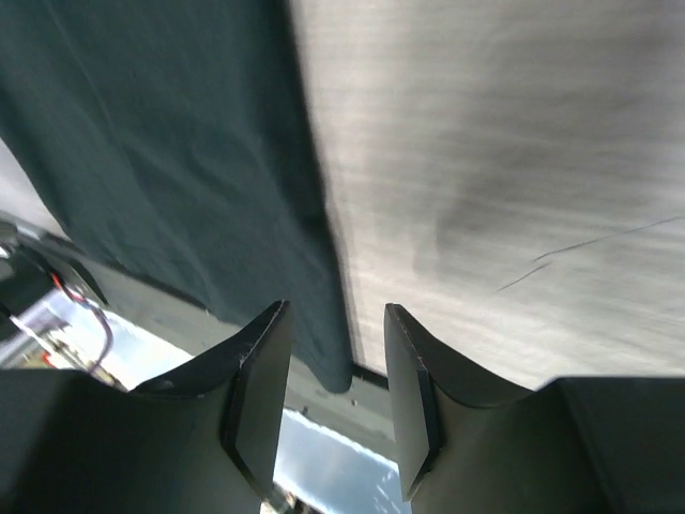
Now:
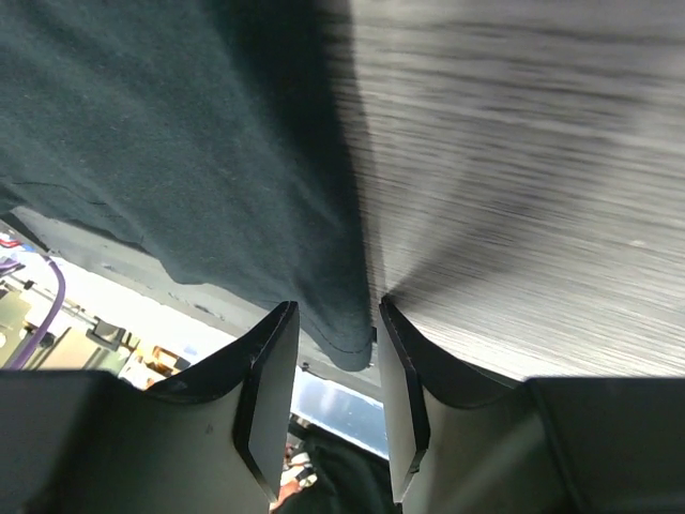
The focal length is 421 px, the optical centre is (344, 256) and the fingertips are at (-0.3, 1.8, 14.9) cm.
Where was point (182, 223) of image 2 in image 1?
[236, 277]
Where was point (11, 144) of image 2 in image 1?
[124, 216]
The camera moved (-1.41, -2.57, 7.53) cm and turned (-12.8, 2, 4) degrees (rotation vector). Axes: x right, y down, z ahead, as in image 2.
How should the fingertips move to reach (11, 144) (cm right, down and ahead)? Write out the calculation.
Same point in image 1: (124, 216)
Lens distortion: small
Without the rotation = (124, 216) rotated by (12.8, -2, -4) degrees = (89, 133)
Disparity in x = 89 - 11 = 78 px
Pixels from centre = 89 - 344 = -255 px
Depth = (focal length * move right - pixels from centre * move ahead) / disparity = (421 * (-1.41) - (-255) * 7.53) / 78 = (-593.61 - (-1920.15)) / 78 = 1326.54 / 78 = 17.0 cm
Right of the camera: about -13.6 cm
Down from the camera: about -4.6 cm
Offset = (right, down, depth) - fingertips = (-13.6, -4.6, 17.0) - (-0.3, 1.8, 14.9) = (-13.3, -6.4, 2.1) cm
Between the fingers? no
